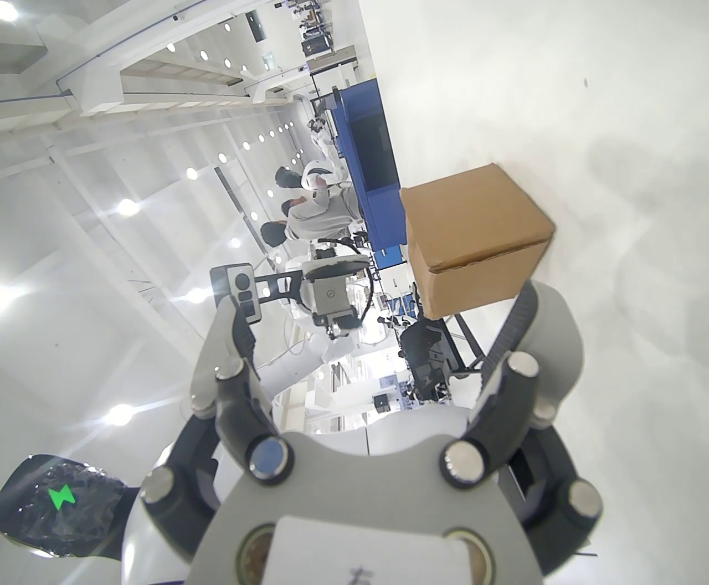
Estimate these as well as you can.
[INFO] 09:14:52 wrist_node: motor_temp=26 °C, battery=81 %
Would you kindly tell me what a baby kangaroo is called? A joey
Let me know the depth of the spot at pixel (167, 210). Report lengths in cm. 442.6cm
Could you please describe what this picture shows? A robot gripper is in front of a brown cardboard box on a pale surface, with people and other robotic equipment in a large, bright white room behind it.
What distance separates the carton at (471, 232) from the camera in cm? 17.1cm
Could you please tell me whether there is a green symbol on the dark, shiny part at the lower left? Yes, there is a green symbol on it.
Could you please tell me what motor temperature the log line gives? 26 °C
Checking: how far is the spot at pixel (661, 348) from my camera right now in cm? 11.2cm
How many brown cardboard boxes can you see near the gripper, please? There is one brown cardboard box.
